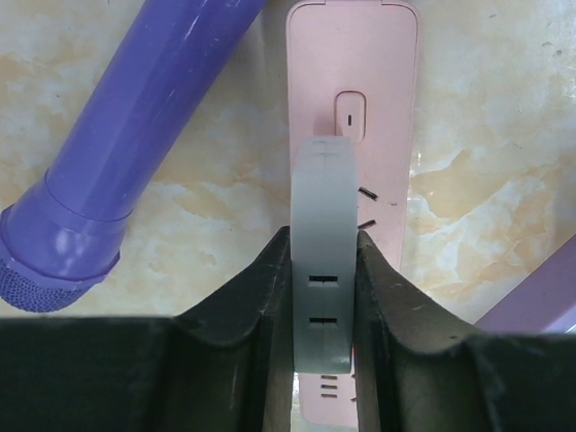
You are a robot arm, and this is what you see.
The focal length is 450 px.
- Which is farther from the gripper's fingertips, the pink plastic power strip or the pale grey flat plug?
- the pink plastic power strip
- Which side of the image would the purple cylinder move toward on its way to the pale grey flat plug, the left or the right?
- right
- Which way does the purple cylinder have to go in the picture to reach the pale grey flat plug? Up or down?
- down
- Advancing 20mm: do the gripper fingertips stop short of the purple cylinder? Reply YES or NO.
- YES
